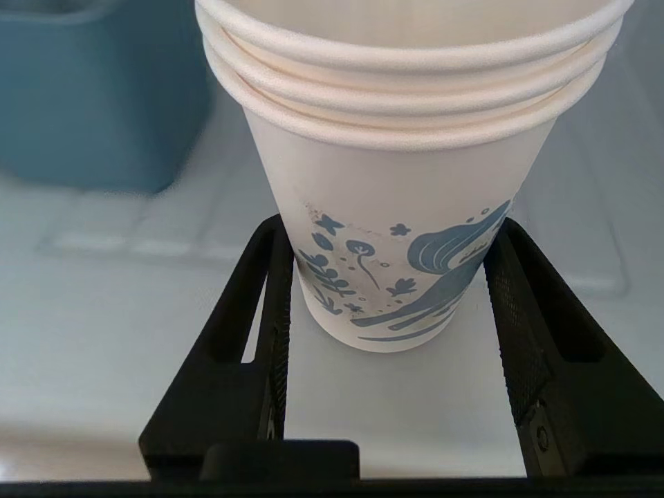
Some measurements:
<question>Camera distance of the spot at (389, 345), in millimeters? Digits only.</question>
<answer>143</answer>
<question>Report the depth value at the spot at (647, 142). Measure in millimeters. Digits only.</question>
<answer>199</answer>
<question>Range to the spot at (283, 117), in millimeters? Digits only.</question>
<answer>71</answer>
